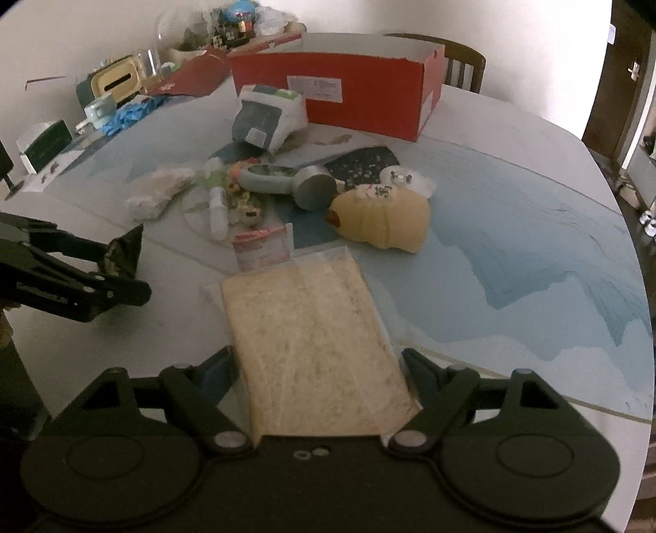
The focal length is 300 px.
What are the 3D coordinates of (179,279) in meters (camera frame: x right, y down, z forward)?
(-0.118, 0.000, 0.235)

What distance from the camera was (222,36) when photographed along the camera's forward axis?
913 millimetres

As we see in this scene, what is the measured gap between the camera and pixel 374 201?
20.5cm

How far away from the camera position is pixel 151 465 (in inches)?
1.68

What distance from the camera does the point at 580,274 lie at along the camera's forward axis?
0.21 metres

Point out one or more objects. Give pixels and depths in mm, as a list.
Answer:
- table (513, 230): 246 mm

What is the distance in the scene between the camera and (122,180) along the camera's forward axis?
0.35 m

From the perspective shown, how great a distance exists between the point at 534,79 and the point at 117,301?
1406 millimetres

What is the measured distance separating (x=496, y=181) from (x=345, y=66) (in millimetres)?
222

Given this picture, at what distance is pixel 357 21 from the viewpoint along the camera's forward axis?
938 mm

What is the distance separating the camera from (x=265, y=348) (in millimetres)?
128

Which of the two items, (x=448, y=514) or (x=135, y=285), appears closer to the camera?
(x=448, y=514)

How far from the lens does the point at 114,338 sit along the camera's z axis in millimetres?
203

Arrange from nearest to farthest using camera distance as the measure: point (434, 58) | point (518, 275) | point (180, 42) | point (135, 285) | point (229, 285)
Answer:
point (229, 285)
point (135, 285)
point (518, 275)
point (434, 58)
point (180, 42)

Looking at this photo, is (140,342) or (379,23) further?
(379,23)

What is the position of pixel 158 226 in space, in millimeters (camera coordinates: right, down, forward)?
(-167, -54, 279)

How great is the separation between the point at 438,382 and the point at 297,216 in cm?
20.6

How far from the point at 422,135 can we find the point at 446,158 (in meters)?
0.06
